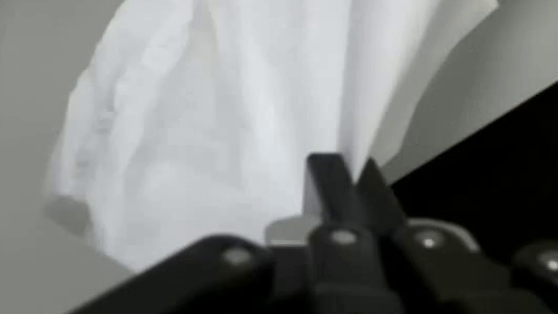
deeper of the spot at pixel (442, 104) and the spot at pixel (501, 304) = the spot at pixel (442, 104)
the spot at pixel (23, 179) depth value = 627mm
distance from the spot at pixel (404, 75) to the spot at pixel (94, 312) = 90mm
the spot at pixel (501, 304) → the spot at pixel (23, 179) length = 575mm
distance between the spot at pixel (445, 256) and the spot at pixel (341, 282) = 23mm
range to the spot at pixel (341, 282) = 113mm
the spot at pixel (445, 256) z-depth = 127mm
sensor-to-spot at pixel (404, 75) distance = 167mm
